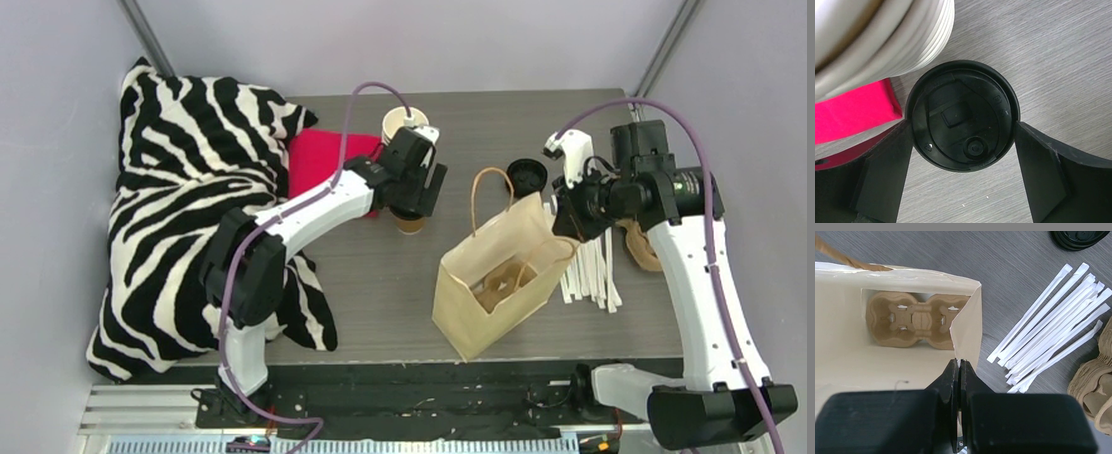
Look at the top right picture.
How far is the coffee cup located at (958, 105) beyond where the jaws currently end, along the gripper axis?
0.9 centimeters
Tell me the sideways distance I'd have to cover to line up with the coffee cup located at (958, 105).
left by 0.4 centimeters
